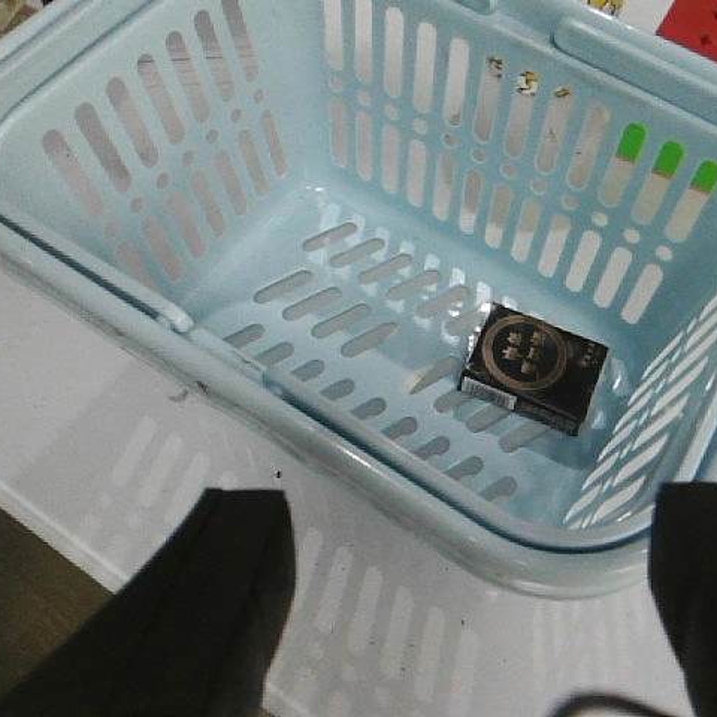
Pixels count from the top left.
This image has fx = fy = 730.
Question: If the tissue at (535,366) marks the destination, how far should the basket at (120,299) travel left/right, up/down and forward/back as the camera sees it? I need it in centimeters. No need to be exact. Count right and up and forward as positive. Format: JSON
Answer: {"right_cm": 16, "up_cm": -3, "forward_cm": 16}

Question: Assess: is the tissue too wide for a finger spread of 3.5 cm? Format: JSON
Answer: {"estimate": true}

